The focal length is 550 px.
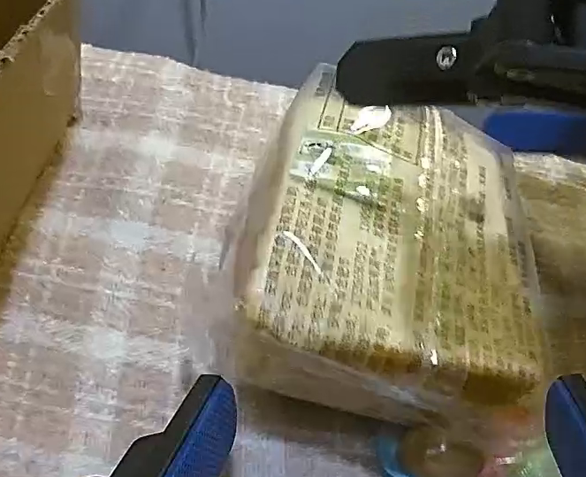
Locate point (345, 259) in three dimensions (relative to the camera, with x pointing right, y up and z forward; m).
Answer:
(0.013, -0.005, 0.132)

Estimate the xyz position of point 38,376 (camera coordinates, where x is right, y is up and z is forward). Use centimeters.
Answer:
(-7.4, -3.8, 14.0)

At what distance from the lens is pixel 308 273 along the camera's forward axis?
129 millimetres

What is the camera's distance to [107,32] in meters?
0.650

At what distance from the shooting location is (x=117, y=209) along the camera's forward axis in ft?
0.584

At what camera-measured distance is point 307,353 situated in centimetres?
12.2

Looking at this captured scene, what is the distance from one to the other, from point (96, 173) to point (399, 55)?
114 millimetres

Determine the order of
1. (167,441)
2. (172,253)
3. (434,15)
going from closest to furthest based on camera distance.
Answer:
(167,441), (172,253), (434,15)

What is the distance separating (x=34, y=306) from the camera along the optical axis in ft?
0.497

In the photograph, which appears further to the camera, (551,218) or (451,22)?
(451,22)

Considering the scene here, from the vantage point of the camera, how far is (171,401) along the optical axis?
0.146 metres

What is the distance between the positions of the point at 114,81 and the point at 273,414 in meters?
0.146

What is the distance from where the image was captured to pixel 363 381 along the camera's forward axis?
0.408 ft

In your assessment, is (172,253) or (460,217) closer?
(460,217)

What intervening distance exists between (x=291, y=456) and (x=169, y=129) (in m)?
0.127

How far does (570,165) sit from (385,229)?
6.81 inches

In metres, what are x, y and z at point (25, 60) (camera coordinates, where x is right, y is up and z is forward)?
(-0.074, 0.046, 0.128)

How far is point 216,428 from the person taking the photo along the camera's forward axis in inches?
4.43

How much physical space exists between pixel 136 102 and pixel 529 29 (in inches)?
6.49

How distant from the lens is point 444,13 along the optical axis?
0.601 meters

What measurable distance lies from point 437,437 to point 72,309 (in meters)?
0.112

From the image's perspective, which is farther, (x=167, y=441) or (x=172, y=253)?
(x=172, y=253)

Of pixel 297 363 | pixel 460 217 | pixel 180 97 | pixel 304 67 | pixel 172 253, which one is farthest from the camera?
pixel 304 67
